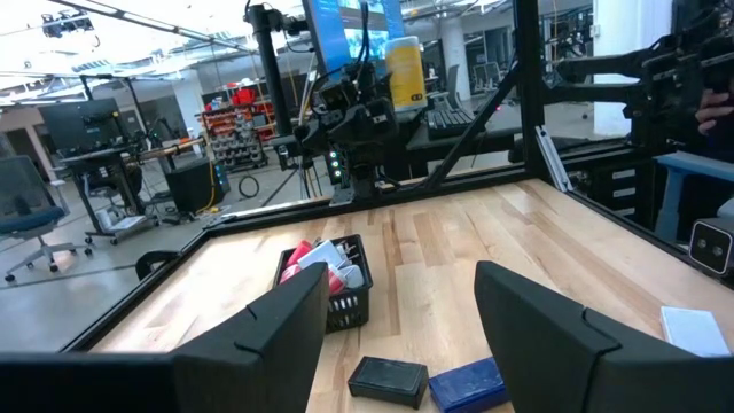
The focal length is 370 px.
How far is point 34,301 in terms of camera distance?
102.23 inches

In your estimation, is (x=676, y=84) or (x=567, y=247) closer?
(x=567, y=247)

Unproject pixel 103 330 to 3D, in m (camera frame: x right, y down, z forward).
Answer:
(-0.356, 0.161, 0.491)

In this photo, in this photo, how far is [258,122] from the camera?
4450mm

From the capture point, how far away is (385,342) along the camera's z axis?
369mm

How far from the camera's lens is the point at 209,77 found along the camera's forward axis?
14.401 feet

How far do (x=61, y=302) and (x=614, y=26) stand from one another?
4.758 meters

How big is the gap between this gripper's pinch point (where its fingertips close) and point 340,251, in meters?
0.362

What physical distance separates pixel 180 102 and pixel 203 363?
16.590ft

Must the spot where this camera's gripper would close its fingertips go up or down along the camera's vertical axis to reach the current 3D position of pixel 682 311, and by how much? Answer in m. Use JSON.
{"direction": "down", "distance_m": 0.066}

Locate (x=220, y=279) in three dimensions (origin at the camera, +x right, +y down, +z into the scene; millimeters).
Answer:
(-237, 110, 589)

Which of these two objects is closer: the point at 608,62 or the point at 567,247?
the point at 567,247

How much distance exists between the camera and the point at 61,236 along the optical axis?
365.5 cm

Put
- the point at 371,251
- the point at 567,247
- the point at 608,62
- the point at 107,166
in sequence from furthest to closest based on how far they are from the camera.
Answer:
the point at 107,166, the point at 608,62, the point at 371,251, the point at 567,247

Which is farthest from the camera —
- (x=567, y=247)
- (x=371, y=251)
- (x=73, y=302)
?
(x=73, y=302)

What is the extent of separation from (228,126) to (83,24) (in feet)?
5.884

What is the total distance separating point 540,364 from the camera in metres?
0.074

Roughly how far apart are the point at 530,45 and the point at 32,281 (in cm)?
387.9

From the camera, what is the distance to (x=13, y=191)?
10.201 feet

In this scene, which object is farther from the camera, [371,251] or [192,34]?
[192,34]

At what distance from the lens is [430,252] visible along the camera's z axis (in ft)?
1.753

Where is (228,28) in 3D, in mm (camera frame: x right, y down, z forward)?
(-1642, -2115, 4285)

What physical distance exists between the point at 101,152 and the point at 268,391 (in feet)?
13.756

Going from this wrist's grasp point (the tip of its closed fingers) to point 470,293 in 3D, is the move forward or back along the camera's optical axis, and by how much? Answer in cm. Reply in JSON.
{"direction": "forward", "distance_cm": 31.0}

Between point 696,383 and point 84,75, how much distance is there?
212.86 inches

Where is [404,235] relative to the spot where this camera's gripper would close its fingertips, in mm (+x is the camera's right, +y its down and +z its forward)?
(45, 22, 497)

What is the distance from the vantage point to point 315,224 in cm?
74.9
